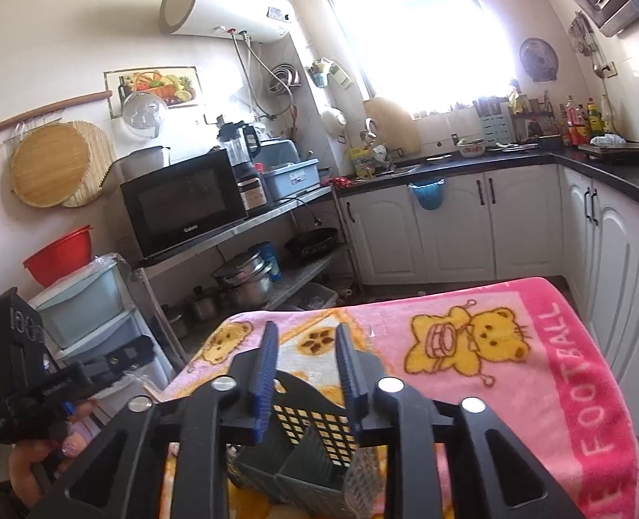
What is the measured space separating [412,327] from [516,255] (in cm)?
113.5

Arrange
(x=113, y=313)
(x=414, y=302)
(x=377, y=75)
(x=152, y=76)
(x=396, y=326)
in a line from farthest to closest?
1. (x=377, y=75)
2. (x=152, y=76)
3. (x=113, y=313)
4. (x=414, y=302)
5. (x=396, y=326)

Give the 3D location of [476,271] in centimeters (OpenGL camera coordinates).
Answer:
(87.2, -6.1, -137.5)

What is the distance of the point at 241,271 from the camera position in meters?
1.059

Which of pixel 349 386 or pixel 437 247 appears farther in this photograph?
pixel 437 247

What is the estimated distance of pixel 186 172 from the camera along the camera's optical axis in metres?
0.818

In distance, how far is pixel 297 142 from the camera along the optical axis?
74.33 inches

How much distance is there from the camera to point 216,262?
4.505 ft

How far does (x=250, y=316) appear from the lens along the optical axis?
713 millimetres

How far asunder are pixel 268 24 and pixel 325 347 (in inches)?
76.19

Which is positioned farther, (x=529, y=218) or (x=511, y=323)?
(x=529, y=218)

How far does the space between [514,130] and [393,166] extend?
35.21 inches

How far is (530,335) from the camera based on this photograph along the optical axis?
0.342m

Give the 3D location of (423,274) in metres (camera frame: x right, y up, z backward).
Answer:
(0.612, -0.085, -1.566)

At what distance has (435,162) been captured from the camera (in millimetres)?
1534

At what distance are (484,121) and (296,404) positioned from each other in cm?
193.2

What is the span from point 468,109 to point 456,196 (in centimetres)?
77.6

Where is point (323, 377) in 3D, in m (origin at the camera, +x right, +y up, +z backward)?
(0.008, -0.196, -0.437)

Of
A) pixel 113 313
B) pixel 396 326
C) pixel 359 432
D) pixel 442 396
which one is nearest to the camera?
pixel 359 432

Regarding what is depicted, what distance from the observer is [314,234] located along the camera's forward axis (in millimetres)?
1724

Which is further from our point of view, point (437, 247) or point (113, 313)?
point (437, 247)

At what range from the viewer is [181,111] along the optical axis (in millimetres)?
1222

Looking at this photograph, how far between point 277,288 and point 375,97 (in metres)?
1.549
